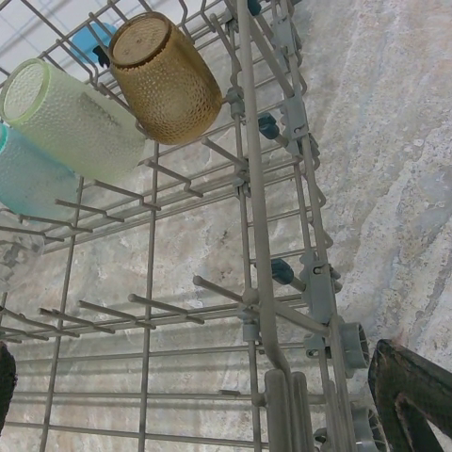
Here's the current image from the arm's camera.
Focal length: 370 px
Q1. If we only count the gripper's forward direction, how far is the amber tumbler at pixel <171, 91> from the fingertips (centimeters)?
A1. 21.5 centimeters.

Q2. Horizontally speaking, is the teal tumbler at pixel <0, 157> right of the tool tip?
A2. No.

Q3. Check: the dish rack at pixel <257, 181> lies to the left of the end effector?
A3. No.

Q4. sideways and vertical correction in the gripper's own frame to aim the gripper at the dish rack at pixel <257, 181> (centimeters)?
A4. Right: 2.2 centimeters, up: 3.2 centimeters.

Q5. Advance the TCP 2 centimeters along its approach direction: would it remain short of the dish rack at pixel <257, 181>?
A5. Yes.

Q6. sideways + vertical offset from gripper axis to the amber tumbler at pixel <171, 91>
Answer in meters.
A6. Left: 0.013 meters, up: 0.044 meters.

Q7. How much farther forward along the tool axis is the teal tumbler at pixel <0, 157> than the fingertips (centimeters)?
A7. 25.3 centimeters.

